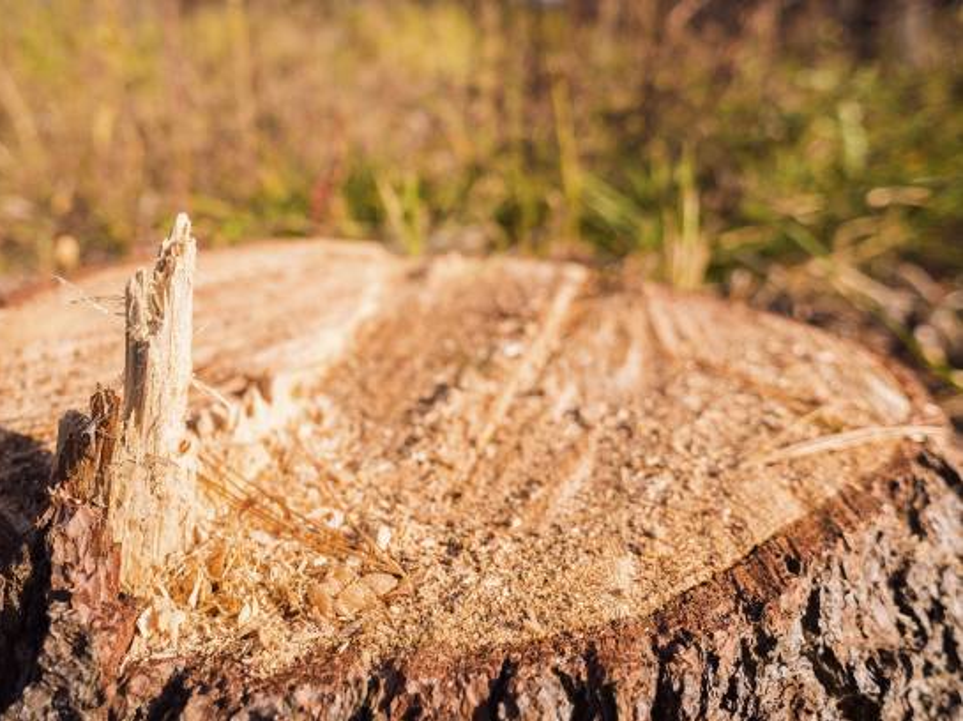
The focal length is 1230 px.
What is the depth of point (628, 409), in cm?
54.2
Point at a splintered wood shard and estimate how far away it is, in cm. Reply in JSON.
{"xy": [156, 416], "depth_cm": 42.4}
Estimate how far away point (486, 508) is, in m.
0.48
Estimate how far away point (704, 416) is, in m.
0.54
